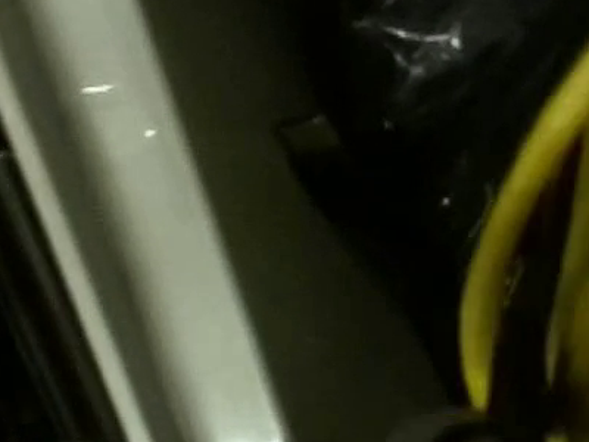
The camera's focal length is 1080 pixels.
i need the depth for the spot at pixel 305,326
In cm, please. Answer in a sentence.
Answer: The camera is 15.8 centimeters from the spot at pixel 305,326.
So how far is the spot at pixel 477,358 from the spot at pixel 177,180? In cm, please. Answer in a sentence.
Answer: The distance is about 4.9 centimeters.
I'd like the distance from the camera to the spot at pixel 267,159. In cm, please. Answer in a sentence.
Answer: It's about 16.6 centimeters away.
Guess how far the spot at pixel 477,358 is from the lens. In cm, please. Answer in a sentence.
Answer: It's 15.6 centimeters away.
